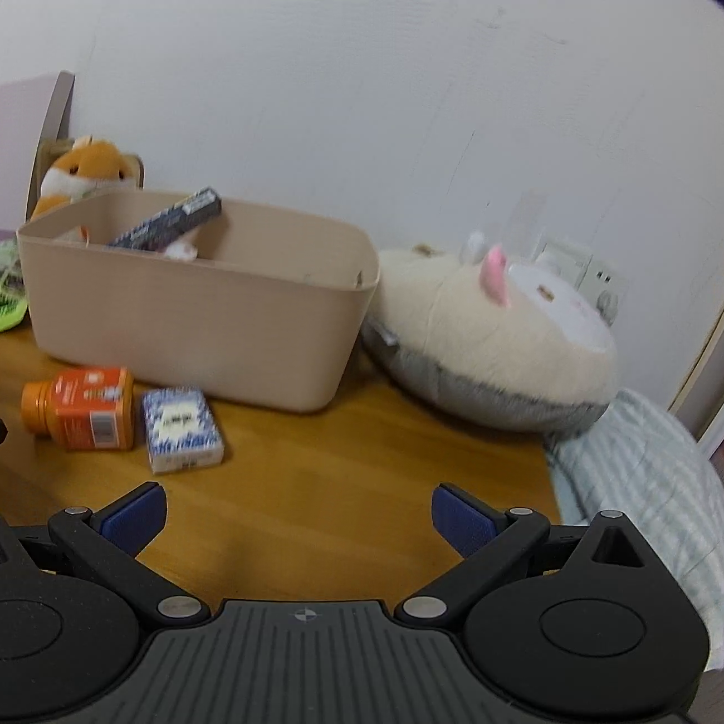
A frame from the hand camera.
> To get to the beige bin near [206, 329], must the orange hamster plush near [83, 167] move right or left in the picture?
right
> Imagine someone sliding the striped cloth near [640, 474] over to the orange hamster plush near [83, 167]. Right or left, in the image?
left
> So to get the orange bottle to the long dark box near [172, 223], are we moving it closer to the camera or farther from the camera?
farther
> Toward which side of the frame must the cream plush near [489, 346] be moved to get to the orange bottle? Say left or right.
left
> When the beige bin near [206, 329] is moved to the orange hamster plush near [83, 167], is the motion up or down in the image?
up
